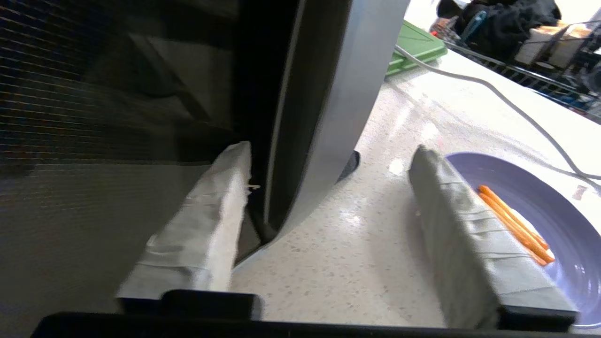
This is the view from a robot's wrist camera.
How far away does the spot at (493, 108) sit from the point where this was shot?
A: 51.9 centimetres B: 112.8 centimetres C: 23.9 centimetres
A: 51.9 centimetres
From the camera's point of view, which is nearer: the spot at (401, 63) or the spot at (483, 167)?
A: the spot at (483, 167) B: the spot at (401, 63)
A: the spot at (483, 167)
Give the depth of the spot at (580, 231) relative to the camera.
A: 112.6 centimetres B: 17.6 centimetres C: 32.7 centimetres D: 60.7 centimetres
C: 32.7 centimetres
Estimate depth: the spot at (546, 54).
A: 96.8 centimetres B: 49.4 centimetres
A: 96.8 centimetres
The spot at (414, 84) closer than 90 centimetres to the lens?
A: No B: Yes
B: Yes
